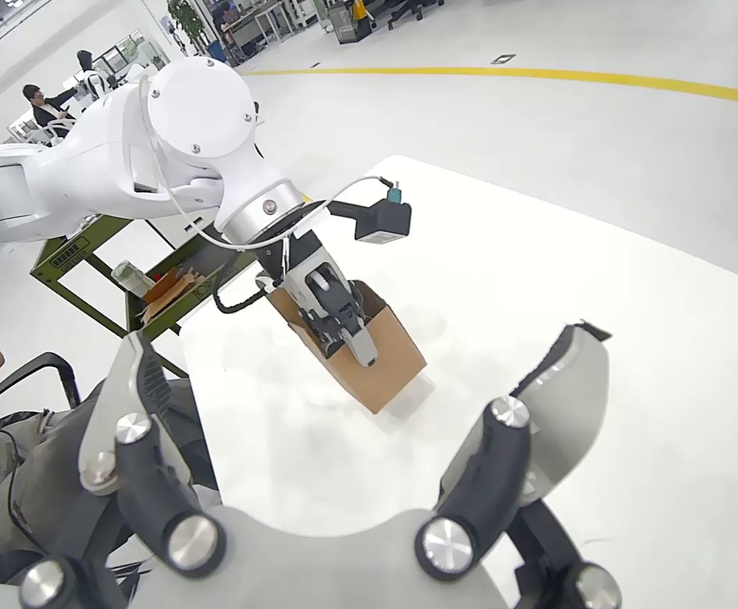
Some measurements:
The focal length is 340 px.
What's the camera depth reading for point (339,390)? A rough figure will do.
18 inches.
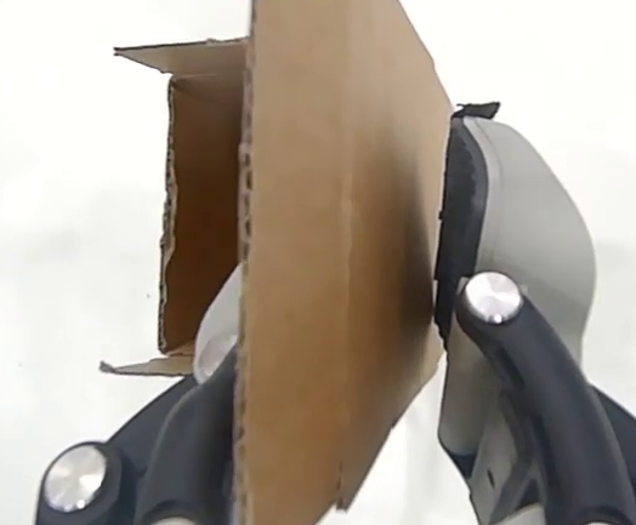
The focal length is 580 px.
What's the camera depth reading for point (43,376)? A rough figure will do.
12 inches.
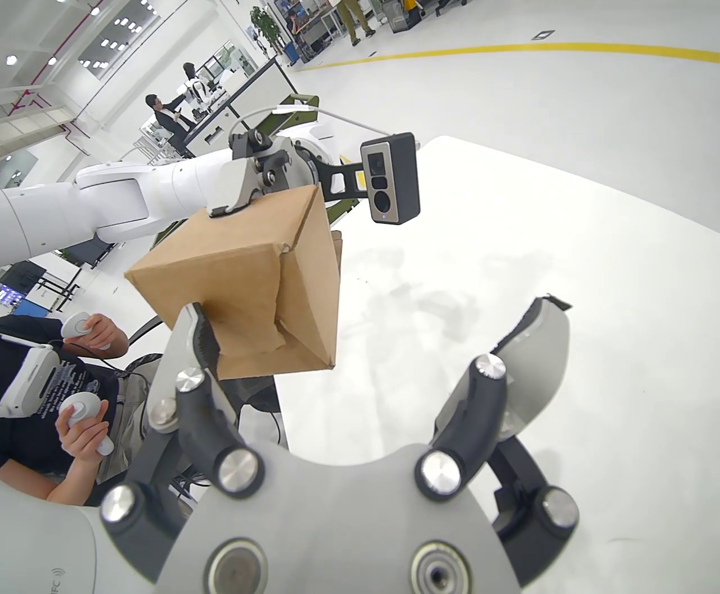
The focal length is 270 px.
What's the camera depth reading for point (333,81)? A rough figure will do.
142 inches.
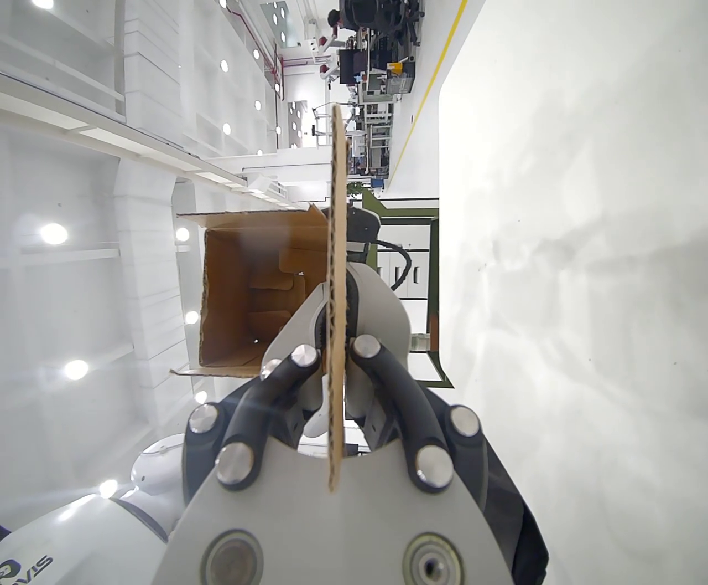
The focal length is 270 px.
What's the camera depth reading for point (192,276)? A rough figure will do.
189 inches.
